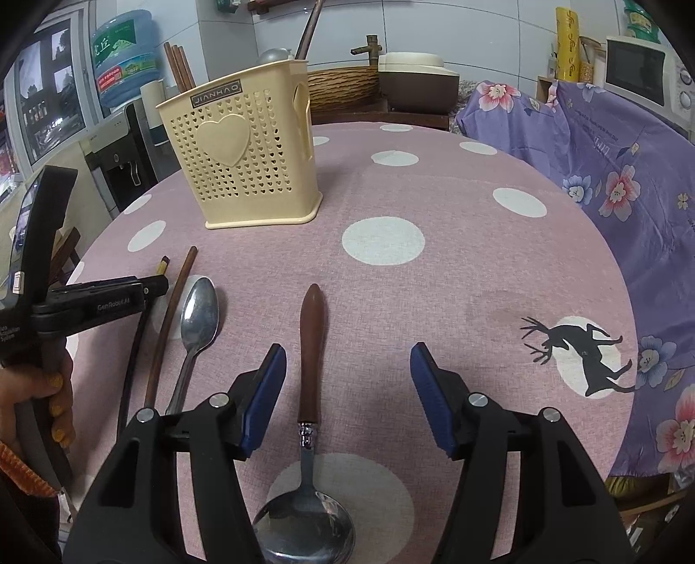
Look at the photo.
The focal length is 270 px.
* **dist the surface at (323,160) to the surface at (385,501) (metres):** 0.410
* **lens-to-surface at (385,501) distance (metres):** 0.093
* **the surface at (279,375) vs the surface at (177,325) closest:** surface at (279,375)
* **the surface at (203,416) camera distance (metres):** 0.064
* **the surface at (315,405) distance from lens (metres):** 0.130
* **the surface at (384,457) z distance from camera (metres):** 0.109
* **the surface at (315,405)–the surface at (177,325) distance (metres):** 0.132
